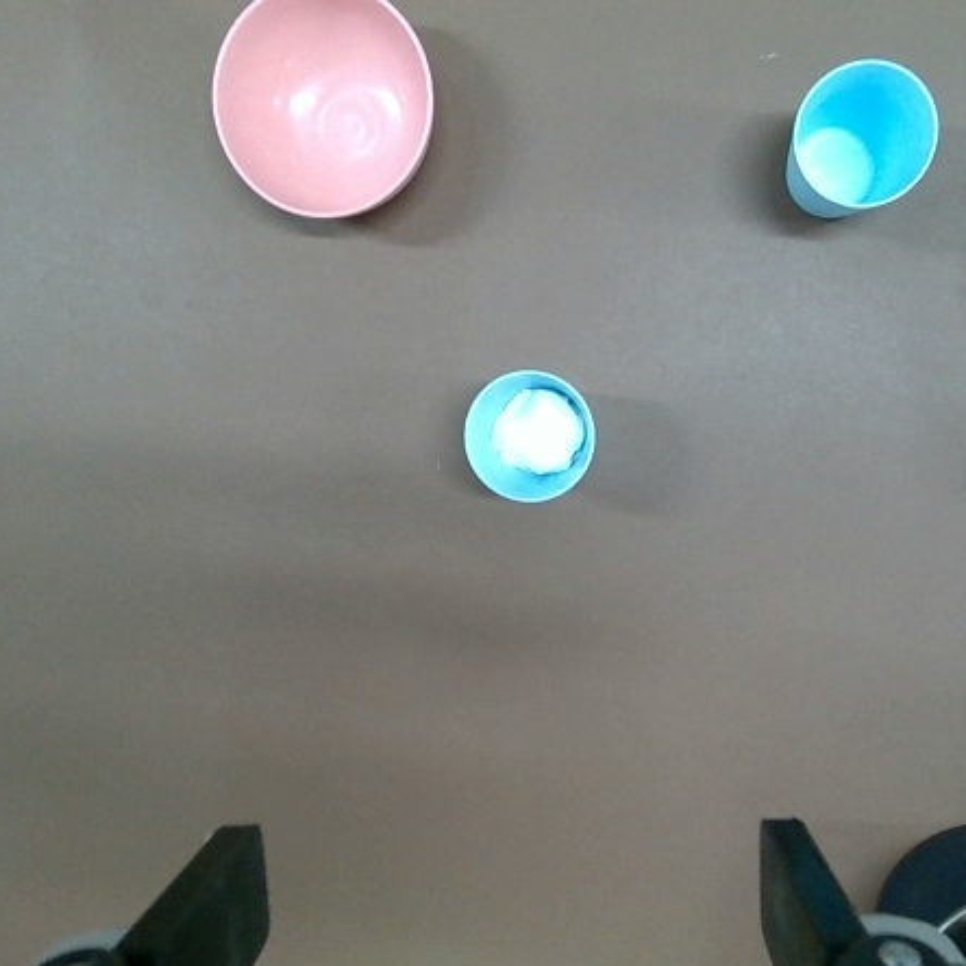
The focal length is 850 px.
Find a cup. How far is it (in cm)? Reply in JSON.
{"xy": [862, 146], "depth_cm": 51.9}
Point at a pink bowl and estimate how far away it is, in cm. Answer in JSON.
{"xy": [320, 81], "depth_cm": 52.9}
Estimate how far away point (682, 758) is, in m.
0.60
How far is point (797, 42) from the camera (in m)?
0.52
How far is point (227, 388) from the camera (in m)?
0.58
